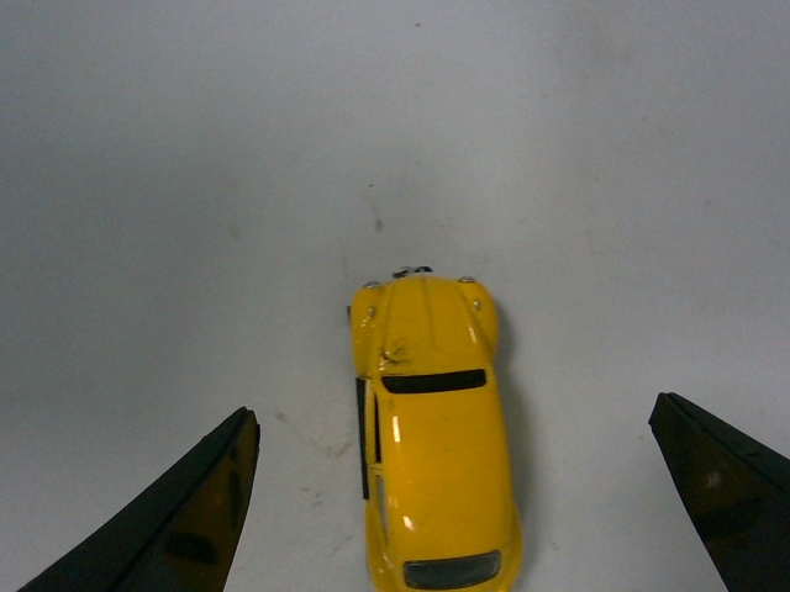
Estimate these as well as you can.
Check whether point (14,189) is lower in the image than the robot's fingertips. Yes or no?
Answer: no
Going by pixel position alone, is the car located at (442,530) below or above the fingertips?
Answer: below
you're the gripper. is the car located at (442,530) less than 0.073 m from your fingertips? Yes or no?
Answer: yes
